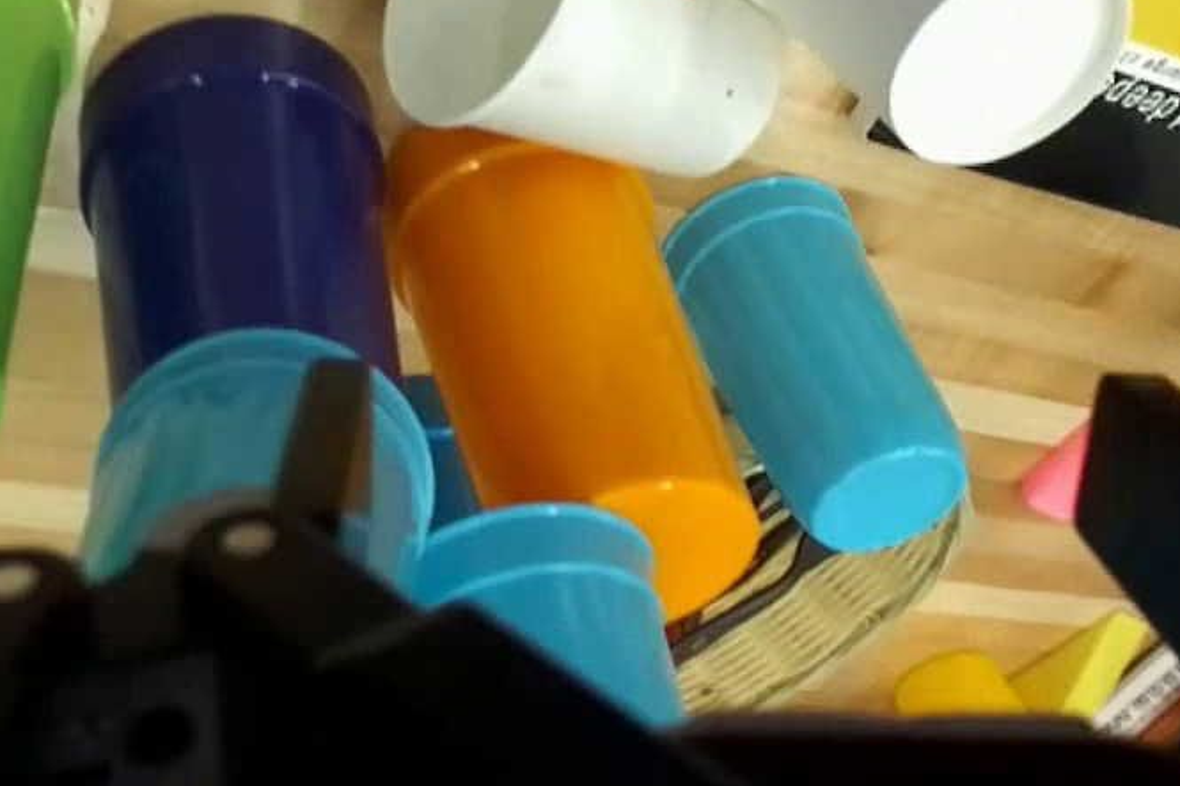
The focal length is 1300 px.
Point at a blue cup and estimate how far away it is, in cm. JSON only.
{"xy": [817, 371], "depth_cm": 41.1}
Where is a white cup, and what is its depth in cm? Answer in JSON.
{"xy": [572, 39], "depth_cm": 31.6}
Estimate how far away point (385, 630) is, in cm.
9.5
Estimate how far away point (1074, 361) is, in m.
0.574
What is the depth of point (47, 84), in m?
0.303
